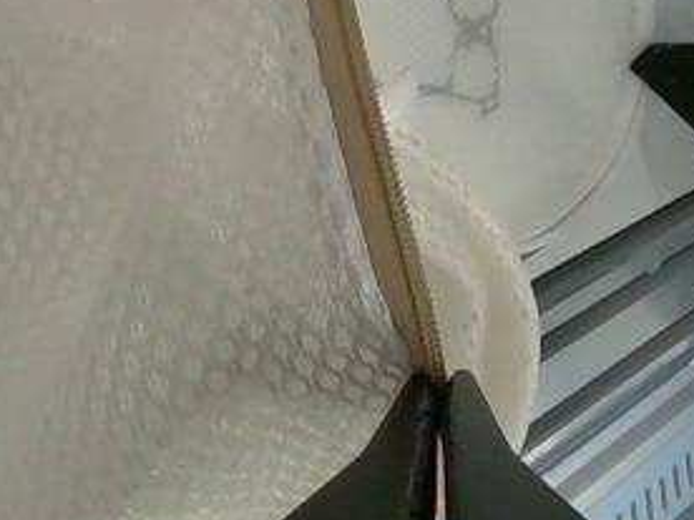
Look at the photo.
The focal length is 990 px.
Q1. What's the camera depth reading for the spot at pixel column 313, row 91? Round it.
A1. about 15 centimeters

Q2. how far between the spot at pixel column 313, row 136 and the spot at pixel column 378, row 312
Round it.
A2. about 3 centimeters

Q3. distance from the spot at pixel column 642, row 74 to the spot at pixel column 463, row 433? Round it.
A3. about 28 centimeters

